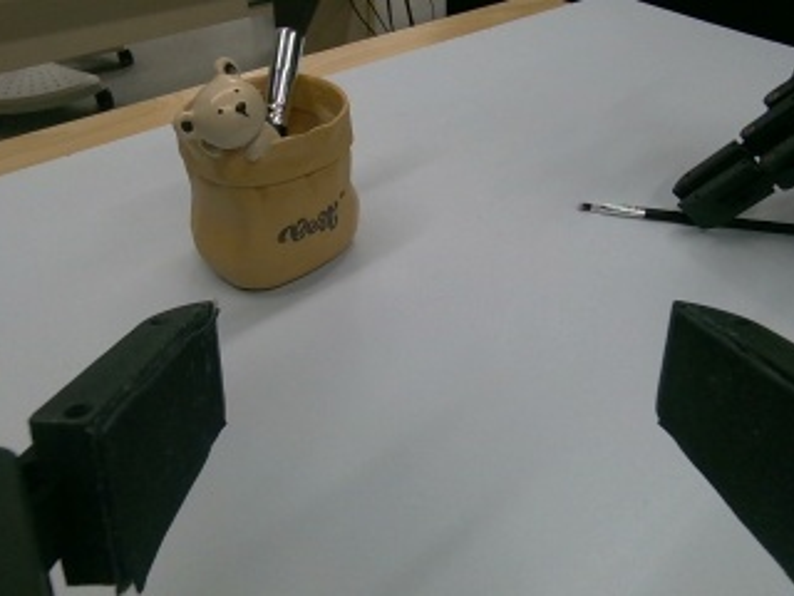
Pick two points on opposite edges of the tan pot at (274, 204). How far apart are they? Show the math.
Real size ~ 7.3 cm
Edges: (191, 195), (348, 172)
Apparent size = sqrt((348 - 191)**2 + (195 - 172)**2) = 159 px
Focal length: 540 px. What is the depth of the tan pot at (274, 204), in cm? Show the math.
Depth = focal length * real size / apparent size = 540 * 7.3 / 159 = 24.8 cm
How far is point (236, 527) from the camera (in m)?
0.19
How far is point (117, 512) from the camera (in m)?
0.07
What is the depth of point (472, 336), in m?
0.25
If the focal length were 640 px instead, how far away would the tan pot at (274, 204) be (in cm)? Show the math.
Depth = focal length * real size / apparent size = 640 * 7.3 / 159 = 29.4 cm
